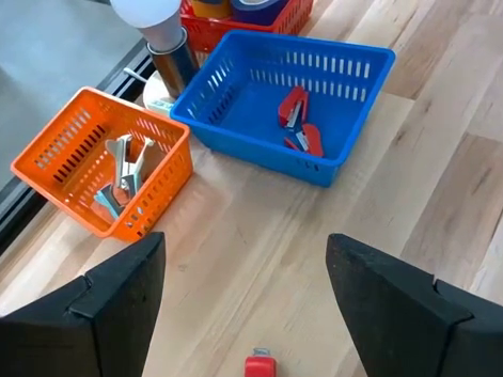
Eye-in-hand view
Which way should the end effector shift to line up with the blue basket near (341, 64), left or right?

right

Determine the axial distance between the fingertips and the blue basket. Measure in cm. Digits only.

21.3

Teleop check: in the wrist view, should I jog up or down to line up with the blue basket, and how far? Measure in cm.

6.0 up

